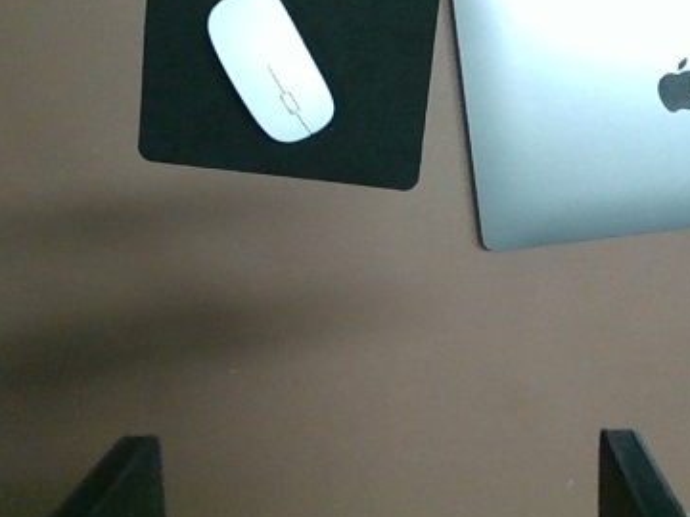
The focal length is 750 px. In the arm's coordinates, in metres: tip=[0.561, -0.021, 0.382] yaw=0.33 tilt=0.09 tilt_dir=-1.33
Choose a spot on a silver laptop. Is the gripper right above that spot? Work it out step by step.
Silver laptop: pixel (687, 79)
Going straight down, the gripper lands at: (421, 162)
Error right in the image ≈ 0.192 m
Error up in the image ≈ 0.057 m
Image right, in the arm's axes = (cos(yaw), sin(yaw)) = (cos(0.33), sin(0.33)) = (0.946, 0.324)
Image up, in the arm's axes = (-sin(yaw), cos(yaw)) = (-0.324, 0.946)
Move = error right · image right + error up · image up = 0.192 · (0.946, 0.324) + 0.057 · (-0.324, 0.946) = (0.163, 0.116) m
Target = tip + move = (0.561, -0.021) + (0.163, 0.116) = (0.724, 0.095) m
Length of the move = √(0.163² + 0.116²) = 0.200 m
Lined up (within 0.02 m)? 0.200 ≥ 0.02, so no
